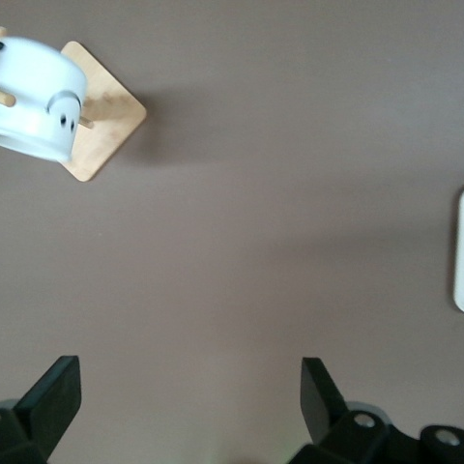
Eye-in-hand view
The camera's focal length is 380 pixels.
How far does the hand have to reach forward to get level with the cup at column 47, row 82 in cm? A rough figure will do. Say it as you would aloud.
eighteen centimetres
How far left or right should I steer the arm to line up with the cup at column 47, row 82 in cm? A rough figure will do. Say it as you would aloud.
fourteen centimetres to the left
